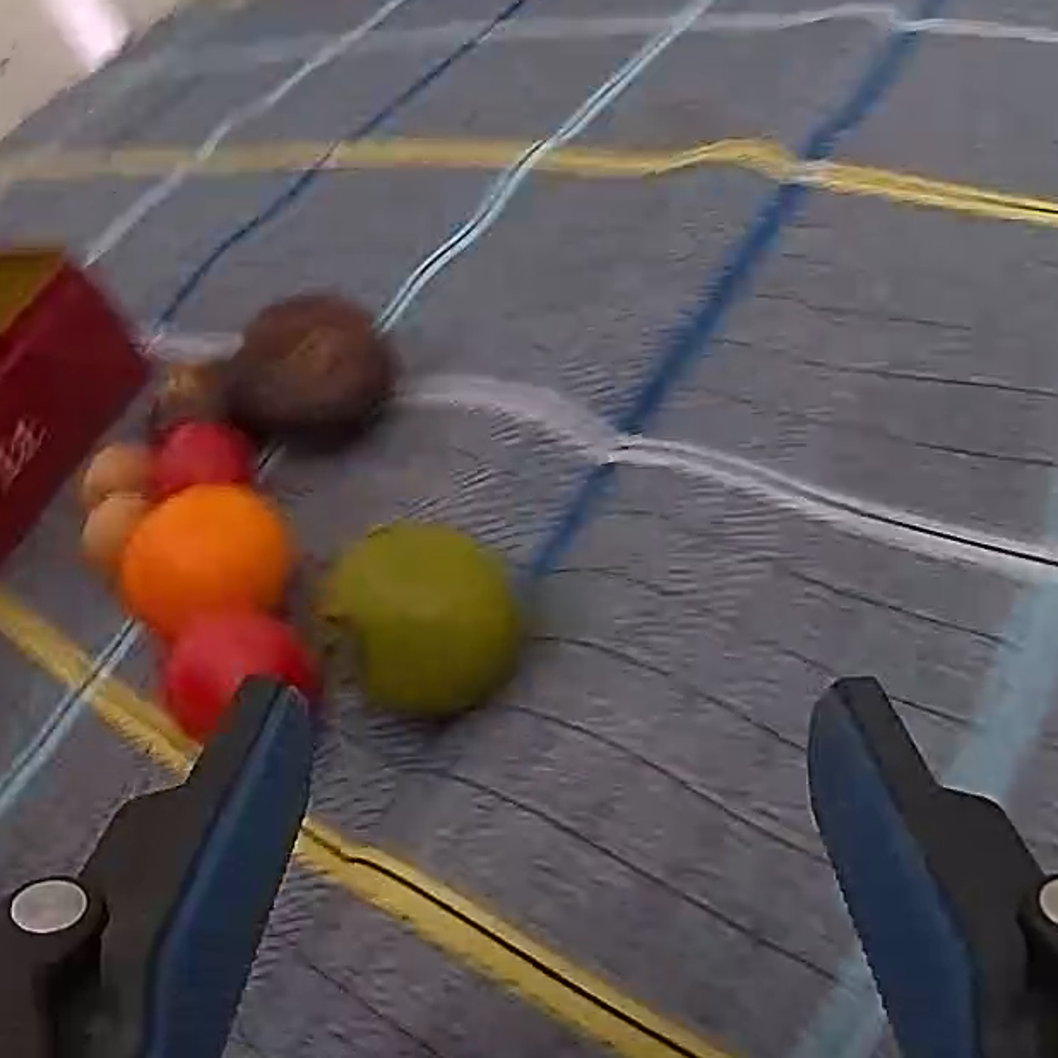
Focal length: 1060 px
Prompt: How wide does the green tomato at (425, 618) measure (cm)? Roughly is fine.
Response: 4 centimeters.

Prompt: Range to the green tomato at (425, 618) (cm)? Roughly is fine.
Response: 18 centimeters.

